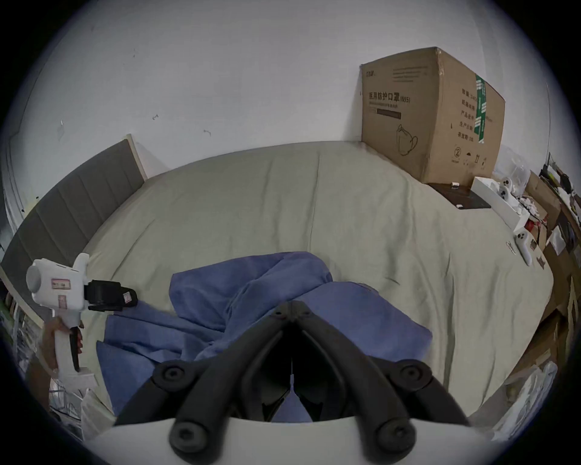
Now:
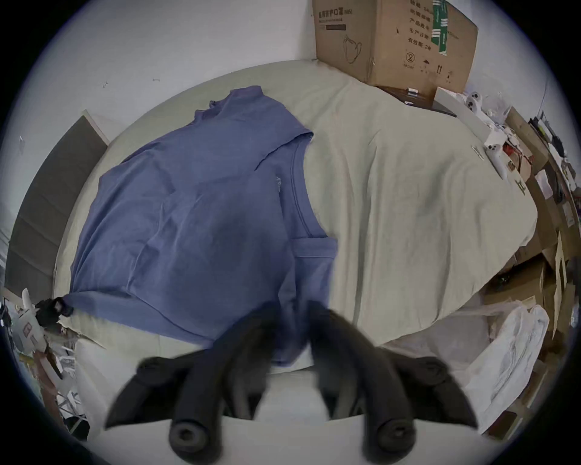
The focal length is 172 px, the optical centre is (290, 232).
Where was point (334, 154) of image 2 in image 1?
[425, 288]
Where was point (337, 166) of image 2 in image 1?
[429, 302]
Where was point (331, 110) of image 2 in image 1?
[409, 226]
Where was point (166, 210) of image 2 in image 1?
hidden
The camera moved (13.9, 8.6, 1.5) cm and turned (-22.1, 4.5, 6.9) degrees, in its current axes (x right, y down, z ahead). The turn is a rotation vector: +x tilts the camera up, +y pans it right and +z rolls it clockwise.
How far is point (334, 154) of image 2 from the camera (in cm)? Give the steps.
Same point in image 1: (425, 288)
Lens distortion: too large to triangulate
Depth ≈ 22.4 cm
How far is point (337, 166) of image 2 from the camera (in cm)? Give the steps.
Same point in image 1: (429, 302)
Lens distortion: too large to triangulate
Depth ≈ 21.2 cm
